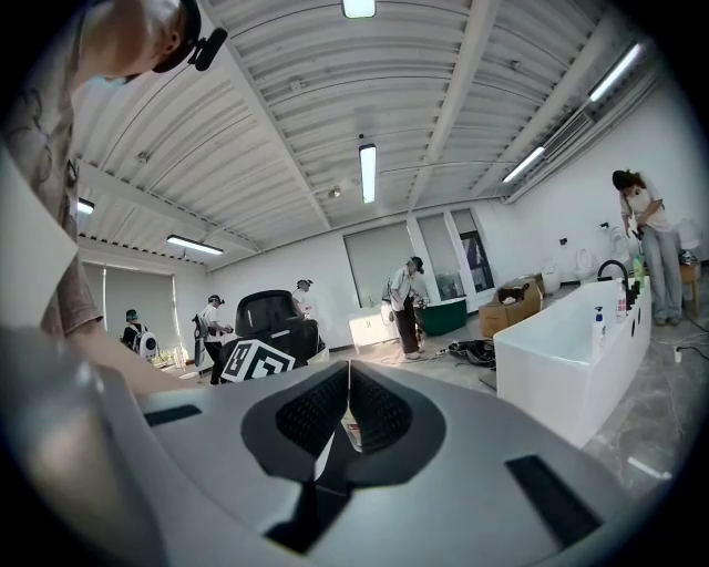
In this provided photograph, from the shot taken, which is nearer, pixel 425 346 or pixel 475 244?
pixel 425 346

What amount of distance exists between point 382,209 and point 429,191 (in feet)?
3.682

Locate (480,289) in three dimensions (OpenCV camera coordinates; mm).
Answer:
(3156, 222, 3638)

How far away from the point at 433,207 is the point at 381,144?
2451mm

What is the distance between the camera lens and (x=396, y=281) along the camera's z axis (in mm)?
2364

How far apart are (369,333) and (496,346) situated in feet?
7.587

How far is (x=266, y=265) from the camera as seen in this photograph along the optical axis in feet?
12.494

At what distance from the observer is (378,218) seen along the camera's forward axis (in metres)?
3.764

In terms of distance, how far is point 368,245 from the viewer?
149.62 inches

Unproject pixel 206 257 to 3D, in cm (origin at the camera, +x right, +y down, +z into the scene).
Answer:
(-383.8, -60.4, 348.3)

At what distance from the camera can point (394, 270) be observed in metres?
3.692

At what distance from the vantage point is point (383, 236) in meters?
3.801

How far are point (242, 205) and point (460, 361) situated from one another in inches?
150.94

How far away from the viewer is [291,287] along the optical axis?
3705mm

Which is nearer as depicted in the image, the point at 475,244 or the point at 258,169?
the point at 258,169

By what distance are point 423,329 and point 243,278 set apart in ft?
14.226

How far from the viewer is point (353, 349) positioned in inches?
130.51

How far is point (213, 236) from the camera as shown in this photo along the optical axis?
250.3 centimetres

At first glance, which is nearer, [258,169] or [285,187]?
[258,169]

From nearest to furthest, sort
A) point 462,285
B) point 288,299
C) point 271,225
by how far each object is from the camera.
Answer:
point 288,299, point 271,225, point 462,285

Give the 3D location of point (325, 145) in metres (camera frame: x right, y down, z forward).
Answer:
(-0.362, -1.654, 1.703)

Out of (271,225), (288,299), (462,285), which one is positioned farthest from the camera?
(462,285)

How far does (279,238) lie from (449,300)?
4.092 m
